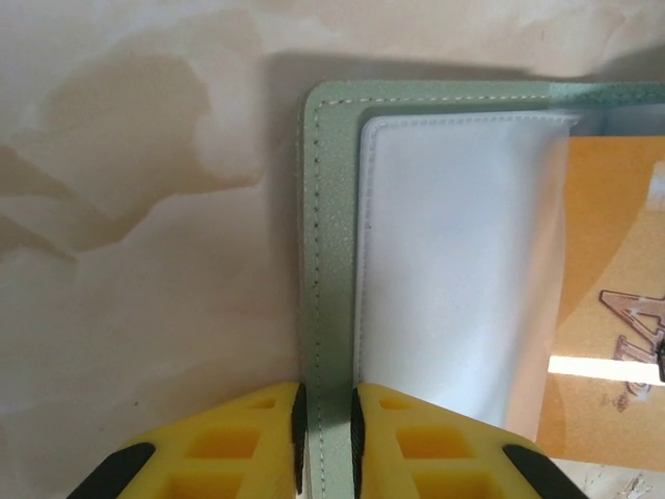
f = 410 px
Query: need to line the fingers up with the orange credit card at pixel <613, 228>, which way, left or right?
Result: Right, as far as I can tell.
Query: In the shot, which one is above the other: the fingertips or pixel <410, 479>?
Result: The fingertips appear above pixel <410, 479> in the shot.
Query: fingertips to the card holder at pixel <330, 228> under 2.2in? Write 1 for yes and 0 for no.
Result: 1
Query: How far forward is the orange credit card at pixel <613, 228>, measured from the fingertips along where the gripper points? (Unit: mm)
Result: Around 15mm forward.
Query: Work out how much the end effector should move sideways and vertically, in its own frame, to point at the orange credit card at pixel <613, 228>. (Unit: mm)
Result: It's 63mm right and 37mm up.
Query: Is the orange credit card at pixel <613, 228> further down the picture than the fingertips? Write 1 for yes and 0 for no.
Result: 0.
